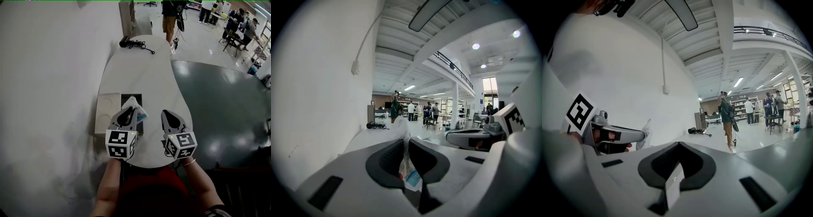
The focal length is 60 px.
Q1. Point <408, 95> is how far from point <375, 68>, in feet?
A1. 10.1

Q2. Please identify which of point <459, 81> and point <408, 95> is nearest the camera.
A2. point <459, 81>

Q3. Is it point <400, 79> or point <441, 74> that's farther from the camera?
A3. point <400, 79>

Q4. Between point <459, 81> and point <441, 74>, what's the distance, in feet?
A4. 5.6

Q5. I want to know how far point <375, 68> is from the camera. (Unit: feet)
A5. 7.5

Q6. how far is point <455, 92> from point <453, 113> in real life
(Unit: feet)
A6. 3.5

Q7. Compute the depth of point <455, 92> in camera coordinates. (Unit: feet)
A7. 8.8

